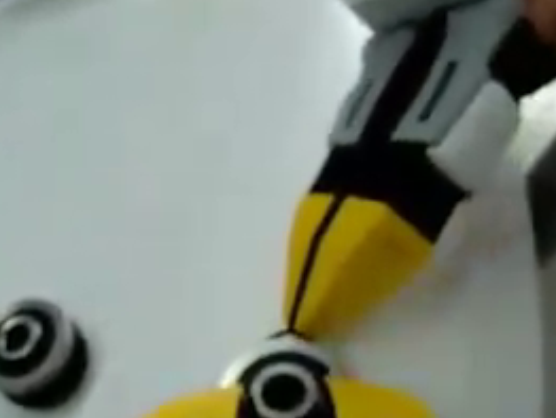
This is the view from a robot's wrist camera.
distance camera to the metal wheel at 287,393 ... 12.7 cm
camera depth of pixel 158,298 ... 17.8 cm
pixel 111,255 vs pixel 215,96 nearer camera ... Pixel 111,255
